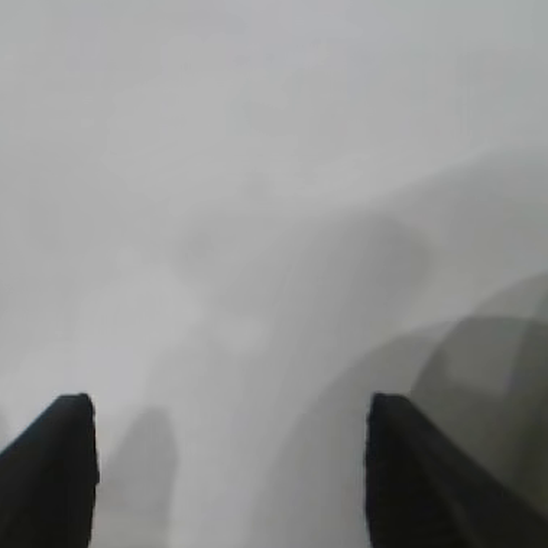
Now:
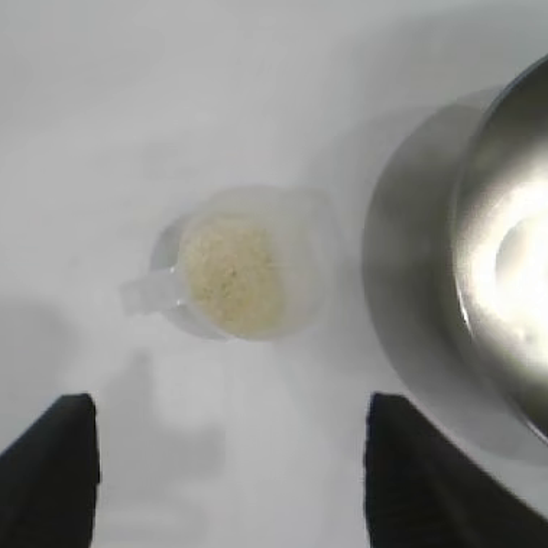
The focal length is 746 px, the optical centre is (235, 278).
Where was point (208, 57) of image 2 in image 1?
[90, 296]
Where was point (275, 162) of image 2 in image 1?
[218, 456]
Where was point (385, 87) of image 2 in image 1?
[361, 306]
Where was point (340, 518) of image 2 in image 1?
out of view
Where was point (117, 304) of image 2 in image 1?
out of view
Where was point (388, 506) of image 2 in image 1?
on the gripper
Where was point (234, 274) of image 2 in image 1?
out of view
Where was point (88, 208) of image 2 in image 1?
out of view
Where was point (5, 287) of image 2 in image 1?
out of view
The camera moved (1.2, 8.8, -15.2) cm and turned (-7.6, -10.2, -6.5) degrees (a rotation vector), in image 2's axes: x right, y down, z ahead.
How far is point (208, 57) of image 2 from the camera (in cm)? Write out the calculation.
Same point in image 1: (90, 296)
Lens distortion: small
With the camera's turn undone = (90, 296) rotated by (7.6, 10.2, 6.5) degrees = (228, 188)
Shift in y = 188 - 57 = 131 px
Pixels from centre = 188 - 278 = -90 px
Depth = (focal length × move down - pixels from centre × move ahead) / shift = (746 × 8.8 - (-90) × (-15.2)) / 131 = (6564.8 - 1368) / 131 = 5196.8 / 131 = 39.7 cm
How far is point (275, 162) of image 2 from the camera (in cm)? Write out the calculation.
Same point in image 1: (218, 456)
Lens distortion: small
With the camera's turn undone = (218, 456) rotated by (7.6, 10.2, 6.5) degrees = (336, 360)
Shift in y = 360 - 162 = 198 px
Pixels from centre = 360 - 278 = 82 px
Depth = (focal length × move down - pixels from centre × move ahead) / shift = (746 × 8.8 - 82 × (-15.2)) / 198 = (6564.8 - (-1246.4)) / 198 = 7811.2 / 198 = 39.5 cm
